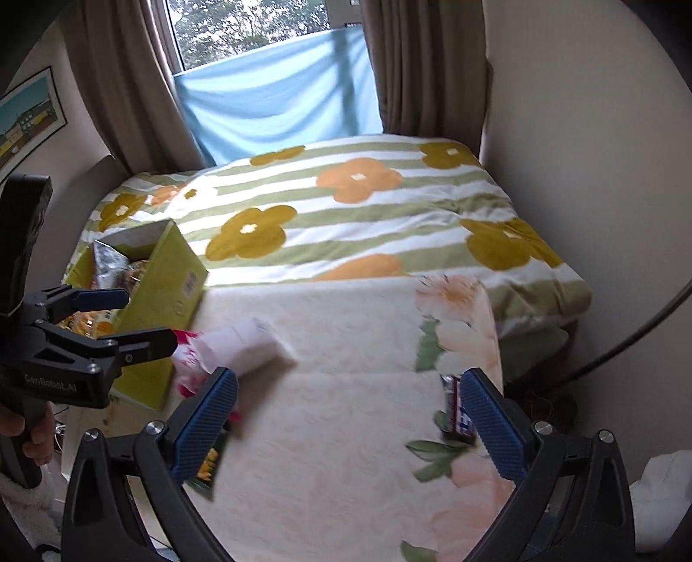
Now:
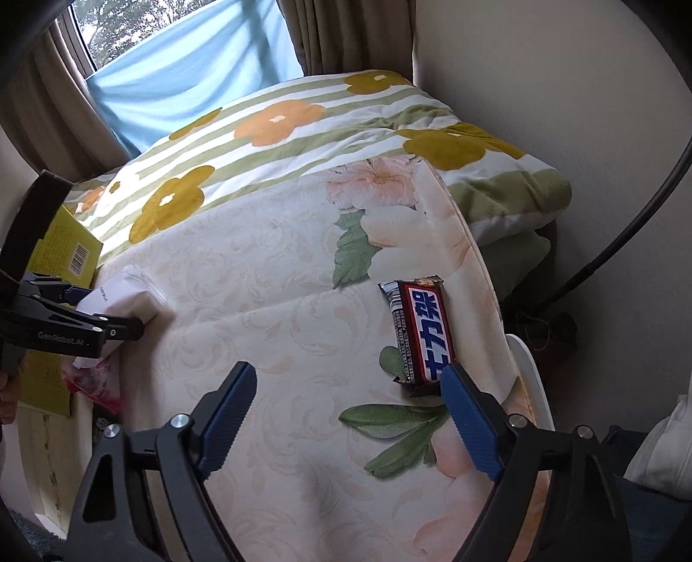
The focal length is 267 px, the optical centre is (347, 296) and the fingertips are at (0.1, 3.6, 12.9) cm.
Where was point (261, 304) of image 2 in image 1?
[367, 371]
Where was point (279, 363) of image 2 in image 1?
[374, 409]
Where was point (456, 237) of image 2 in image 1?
[490, 353]
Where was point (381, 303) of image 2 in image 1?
[440, 385]
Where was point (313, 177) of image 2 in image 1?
[406, 282]
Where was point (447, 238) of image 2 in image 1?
[485, 351]
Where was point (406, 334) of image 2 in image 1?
[452, 406]
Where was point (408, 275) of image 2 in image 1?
[458, 371]
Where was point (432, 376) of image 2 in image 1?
[460, 430]
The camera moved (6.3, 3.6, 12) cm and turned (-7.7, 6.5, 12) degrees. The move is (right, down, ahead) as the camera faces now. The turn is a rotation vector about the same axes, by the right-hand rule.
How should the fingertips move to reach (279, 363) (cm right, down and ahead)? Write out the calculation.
Same point in image 1: (374, 409)
Lens distortion: too large to triangulate
Depth by eye ~ 16.1 cm
Right of the camera ~ -4.3 cm
Down from the camera ~ 4.2 cm
Offset = (right, down, depth) - fingertips = (-4.3, 4.2, 16.1) - (0.1, 3.6, 12.9) = (-4.4, 0.6, 3.2) cm
Would closing now pinch that exact spot? no
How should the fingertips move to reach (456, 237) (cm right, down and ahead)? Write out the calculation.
Same point in image 1: (490, 353)
Lens distortion: too large to triangulate
Depth by eye ~ 16.8 cm
Right of the camera ~ 7.5 cm
Down from the camera ~ -4.1 cm
Offset = (right, down, depth) - fingertips = (7.5, -4.1, 16.8) - (0.1, 3.6, 12.9) = (7.4, -7.7, 3.9) cm
Would closing now pinch that exact spot? no
